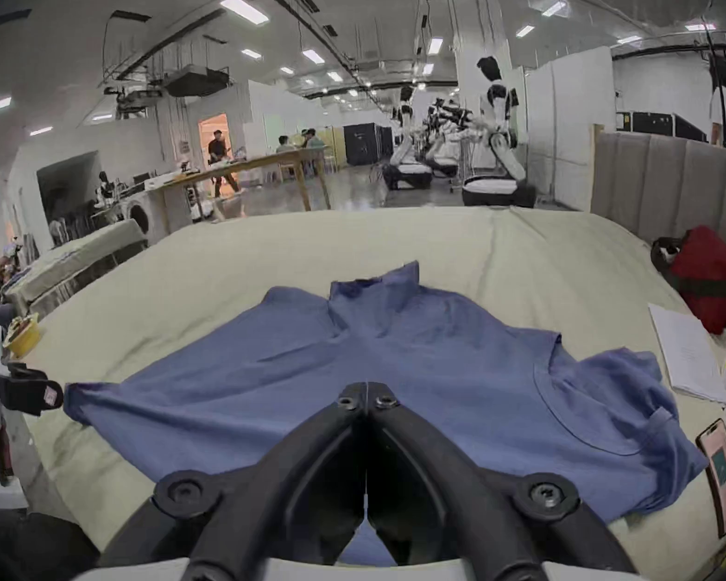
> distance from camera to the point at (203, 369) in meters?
0.311 metres.
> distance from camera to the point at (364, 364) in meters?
0.309 metres.
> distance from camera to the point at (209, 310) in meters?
0.461 metres.
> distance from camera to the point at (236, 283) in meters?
0.550 metres.
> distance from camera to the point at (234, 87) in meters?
5.046 metres.
